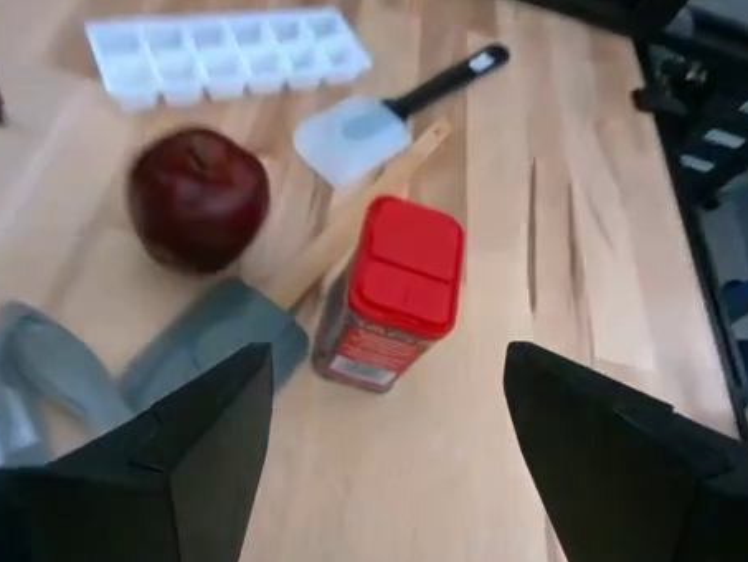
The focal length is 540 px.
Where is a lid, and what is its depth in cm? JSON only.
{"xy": [405, 288], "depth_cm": 23.7}
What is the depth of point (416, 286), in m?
0.238
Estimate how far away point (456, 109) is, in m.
0.443
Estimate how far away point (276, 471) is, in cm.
27.2
